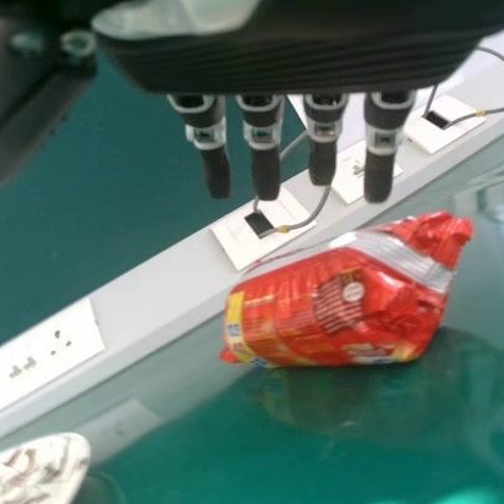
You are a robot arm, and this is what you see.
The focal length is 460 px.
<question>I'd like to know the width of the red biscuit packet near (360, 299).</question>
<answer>around 5.0 cm</answer>
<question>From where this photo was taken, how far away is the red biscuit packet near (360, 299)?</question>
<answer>around 16.1 cm</answer>
